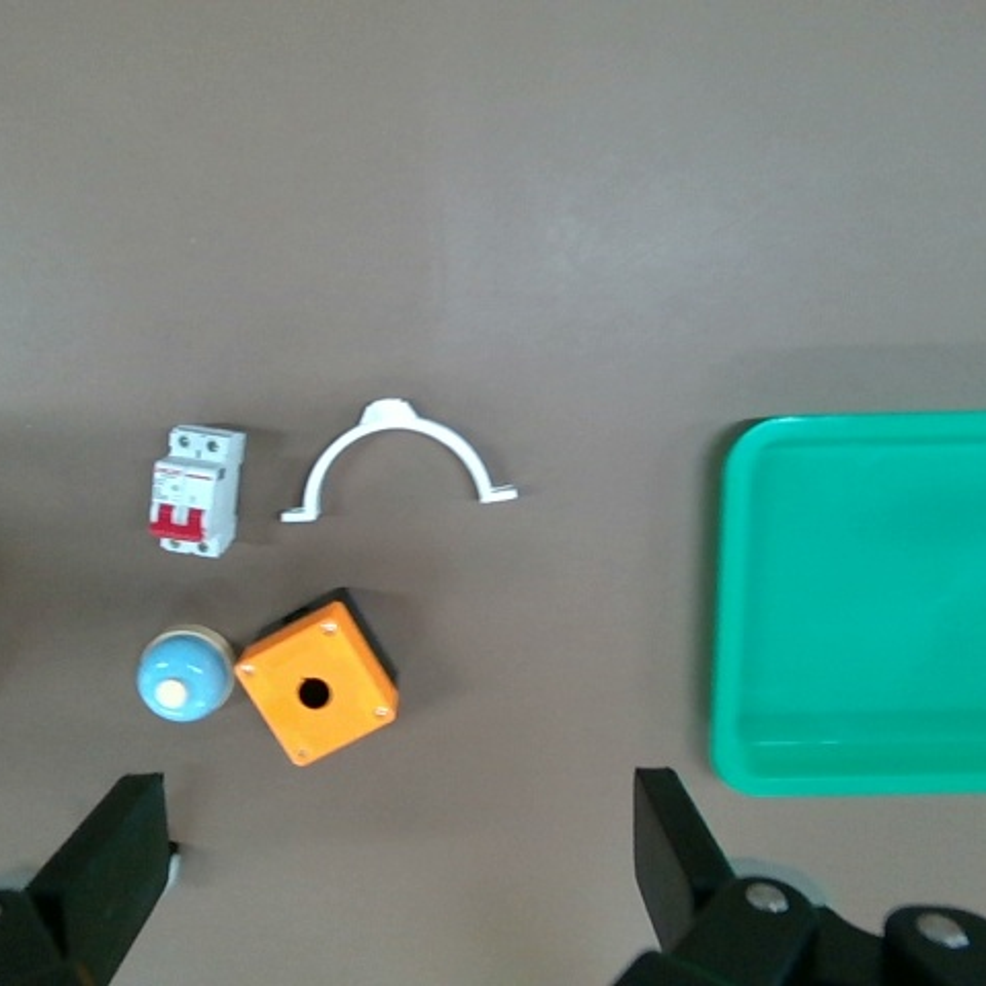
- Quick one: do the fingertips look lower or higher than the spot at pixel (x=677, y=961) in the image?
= higher
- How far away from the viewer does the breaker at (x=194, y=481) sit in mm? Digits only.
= 469
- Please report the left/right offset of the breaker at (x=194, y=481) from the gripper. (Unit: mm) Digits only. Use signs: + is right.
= -139
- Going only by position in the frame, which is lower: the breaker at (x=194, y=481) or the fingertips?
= the fingertips
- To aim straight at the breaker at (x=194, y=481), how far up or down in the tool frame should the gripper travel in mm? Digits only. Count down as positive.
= -33
